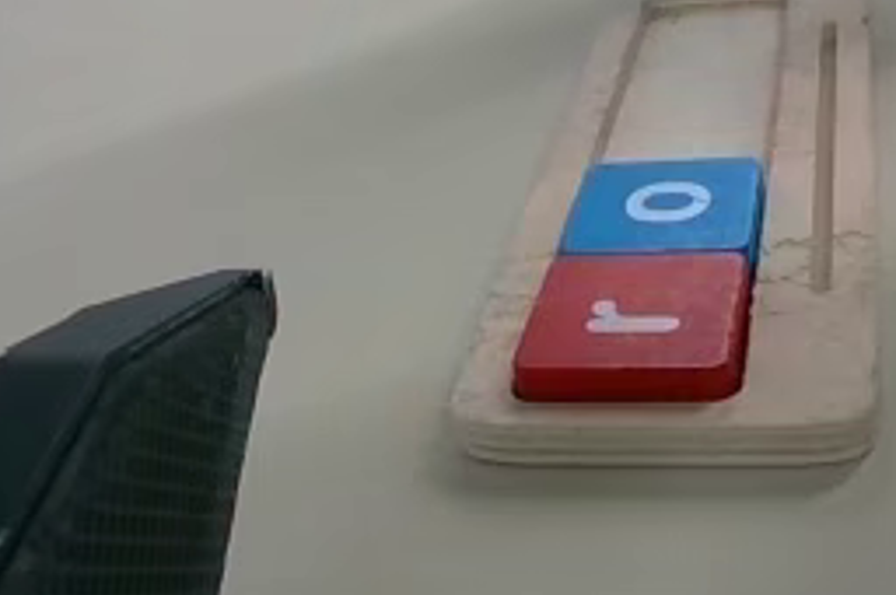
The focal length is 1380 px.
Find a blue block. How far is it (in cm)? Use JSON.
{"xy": [656, 201], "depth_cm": 23.8}
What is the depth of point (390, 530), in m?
0.187
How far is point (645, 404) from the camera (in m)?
0.198
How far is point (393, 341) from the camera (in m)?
0.225
